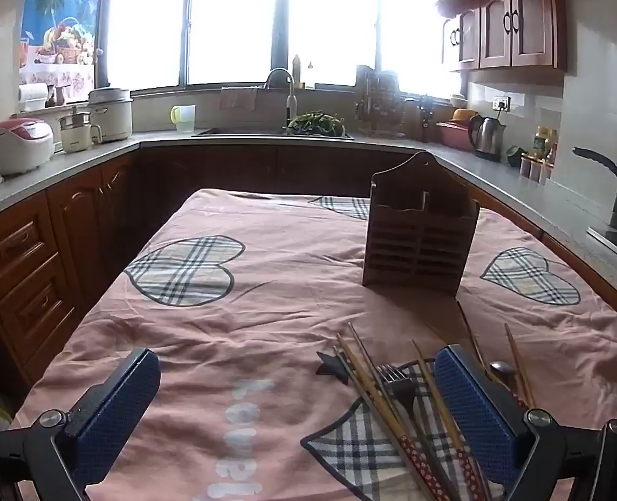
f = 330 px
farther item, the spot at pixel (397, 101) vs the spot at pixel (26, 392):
The spot at pixel (397, 101).
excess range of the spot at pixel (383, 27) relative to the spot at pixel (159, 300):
58.6 inches.
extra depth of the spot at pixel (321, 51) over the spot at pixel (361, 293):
59.6 inches.
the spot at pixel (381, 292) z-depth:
17.5 inches.
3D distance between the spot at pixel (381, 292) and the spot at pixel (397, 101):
65.3 inches.
